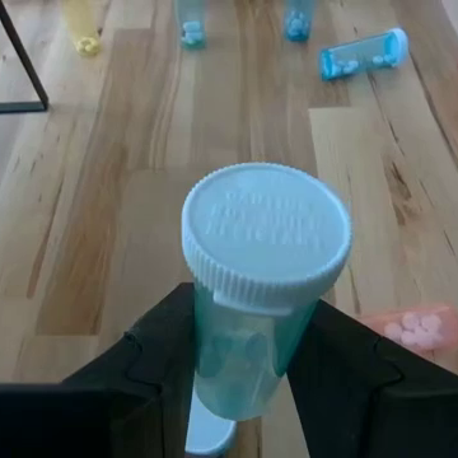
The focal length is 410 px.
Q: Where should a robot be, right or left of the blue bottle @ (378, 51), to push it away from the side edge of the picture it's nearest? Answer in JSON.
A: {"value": "right"}
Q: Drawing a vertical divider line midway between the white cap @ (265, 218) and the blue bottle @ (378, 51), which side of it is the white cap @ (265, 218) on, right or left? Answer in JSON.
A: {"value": "left"}
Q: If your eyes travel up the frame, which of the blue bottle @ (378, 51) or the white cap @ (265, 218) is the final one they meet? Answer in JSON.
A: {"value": "the blue bottle"}
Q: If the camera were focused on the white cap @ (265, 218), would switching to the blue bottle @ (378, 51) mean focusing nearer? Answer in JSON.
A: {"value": "no"}
